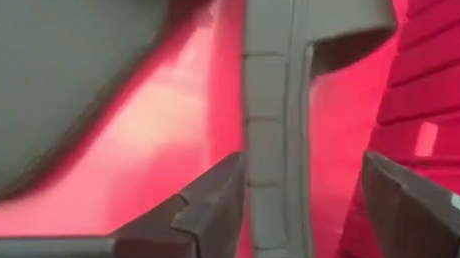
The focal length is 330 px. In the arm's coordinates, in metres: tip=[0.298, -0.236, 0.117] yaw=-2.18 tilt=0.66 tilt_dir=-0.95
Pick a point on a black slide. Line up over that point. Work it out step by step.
Black slide: at (281, 83)
Going straight down, the gripper lands at: (289, 172)
Gap right in the picture ≈ -0.005 m
Gap up in the picture ≈ 0.035 m
Picture right, in the arm's axes = (cos(yaw), sin(yaw)) = (cos(-2.18), sin(-2.18)) = (-0.572, -0.820)
Picture up, in the arm's axes = (-sin(yaw), cos(yaw)) = (0.820, -0.572)
Move = gap right * picture right + gap up * picture up = -0.005 * (-0.572, -0.820) + 0.035 * (0.820, -0.572) = (0.032, -0.016) m
Target = tip + move = (0.298, -0.236) + (0.032, -0.016) = (0.330, -0.252) m
Distance to move = sqrt(0.032^2 + (-0.016)^2) = 0.036 m
Lined up already (within 0.02 m)? 0.036 >= 0.02, so no
